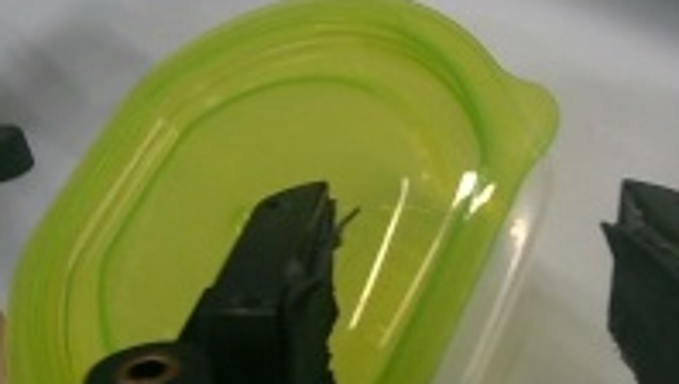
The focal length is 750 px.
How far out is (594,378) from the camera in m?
0.15

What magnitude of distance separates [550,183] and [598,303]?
3.5 cm

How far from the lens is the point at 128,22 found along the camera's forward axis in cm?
32.2

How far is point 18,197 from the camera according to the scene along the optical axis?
0.29m

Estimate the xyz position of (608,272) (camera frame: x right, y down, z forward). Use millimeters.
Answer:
(61, 18, 165)

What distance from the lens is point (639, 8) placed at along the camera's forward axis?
197 millimetres

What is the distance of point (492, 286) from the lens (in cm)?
17.8

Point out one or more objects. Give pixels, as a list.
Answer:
- lime-green translucent plastic container (279, 128)

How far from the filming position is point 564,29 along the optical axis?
0.678 feet

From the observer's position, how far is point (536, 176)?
187 mm

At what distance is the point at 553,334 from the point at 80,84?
22.7cm

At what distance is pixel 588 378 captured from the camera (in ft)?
0.51

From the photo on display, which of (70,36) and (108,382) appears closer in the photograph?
(108,382)

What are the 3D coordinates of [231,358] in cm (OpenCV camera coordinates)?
(-1.0, 1.6, 7.3)

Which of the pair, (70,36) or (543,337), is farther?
(70,36)

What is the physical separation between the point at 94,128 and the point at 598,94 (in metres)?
0.19

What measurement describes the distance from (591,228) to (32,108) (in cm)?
24.3
